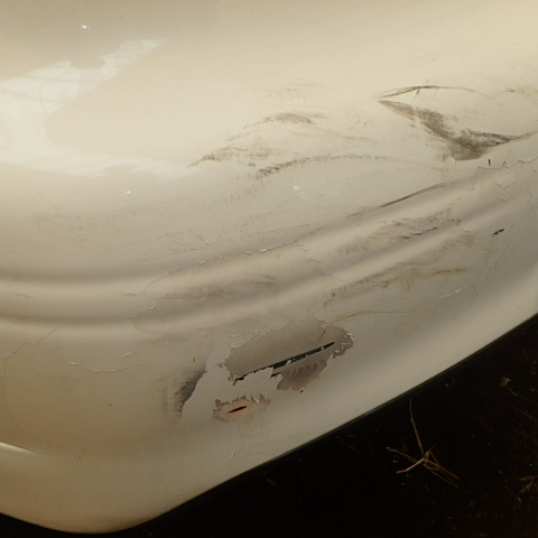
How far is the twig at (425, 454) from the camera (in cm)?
93.9
